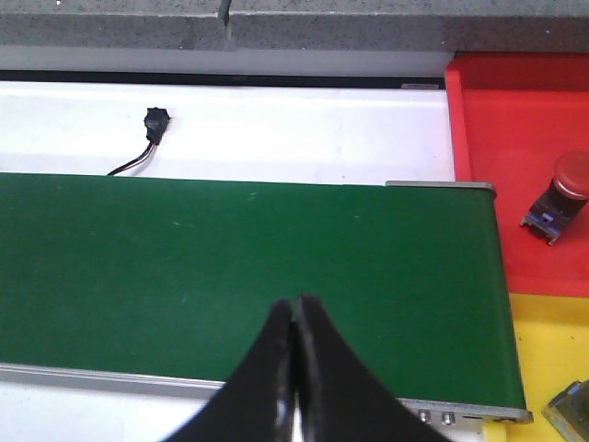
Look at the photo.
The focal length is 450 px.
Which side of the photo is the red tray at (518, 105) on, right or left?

Right

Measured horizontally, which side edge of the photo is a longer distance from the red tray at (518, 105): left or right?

Left

